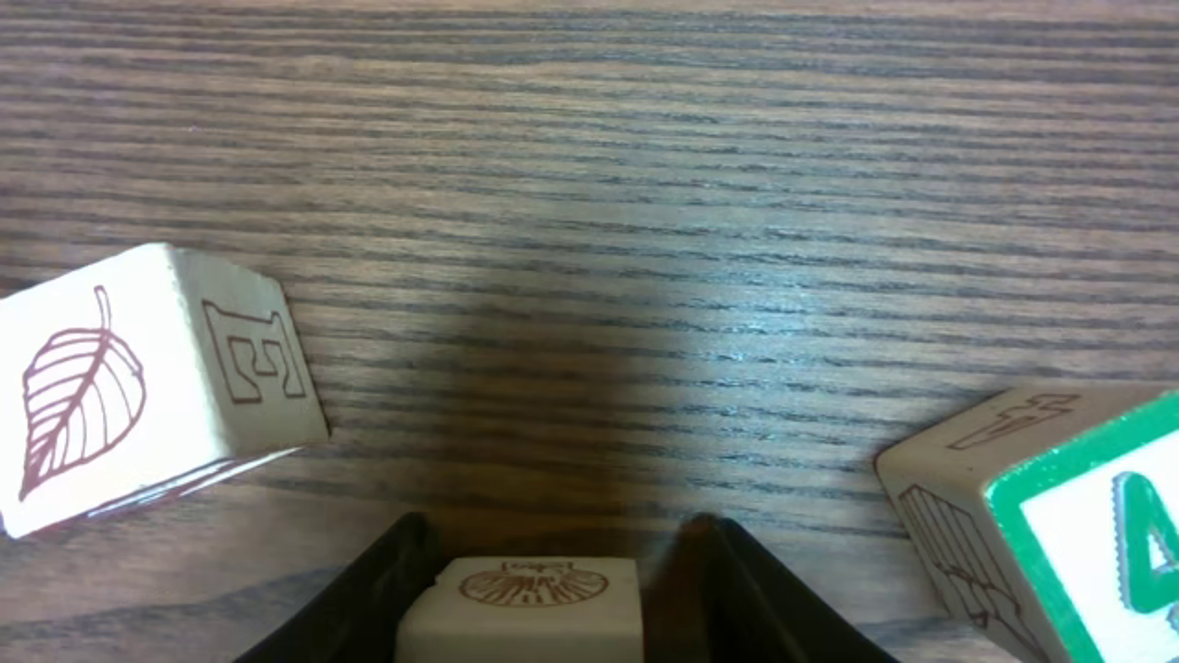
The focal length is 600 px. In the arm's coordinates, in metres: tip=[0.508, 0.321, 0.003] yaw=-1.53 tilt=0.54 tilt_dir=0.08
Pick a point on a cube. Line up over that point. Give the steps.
Cube: at (157, 393)
Going straight down, the gripper lands at: (582, 547)
Gap right in the picture ≈ -0.053 m
Gap up in the picture ≈ 0.024 m
Picture right, in the arm's axes = (cos(yaw), sin(yaw)) = (cos(-1.53), sin(-1.53)) = (0.041, -0.999)
Picture up, in the arm's axes = (-sin(yaw), cos(yaw)) = (0.999, 0.041)
Move = gap right × picture right + gap up × picture up = -0.053 × (0.041, -0.999) + 0.024 × (0.999, 0.041) = (0.022, 0.054) m
New position = tip + move = (0.508, 0.321) + (0.022, 0.054) = (0.530, 0.375) m
Distance to move = √(0.022² + 0.054²) = 0.058 m
Already lined up (within 0.02 m)? 0.058 ≥ 0.02, so no
